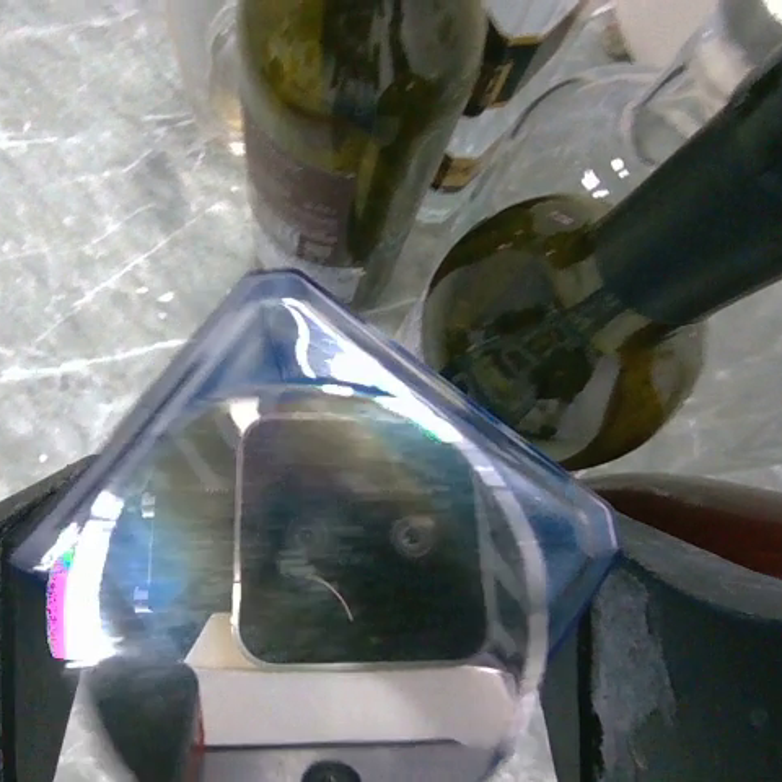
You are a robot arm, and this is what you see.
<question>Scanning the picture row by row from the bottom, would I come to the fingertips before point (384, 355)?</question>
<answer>Yes</answer>
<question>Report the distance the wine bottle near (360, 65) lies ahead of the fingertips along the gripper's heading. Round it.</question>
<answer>~4in</answer>
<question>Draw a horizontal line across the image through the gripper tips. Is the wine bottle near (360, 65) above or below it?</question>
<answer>Above</answer>
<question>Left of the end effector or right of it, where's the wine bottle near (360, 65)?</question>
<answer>Right</answer>
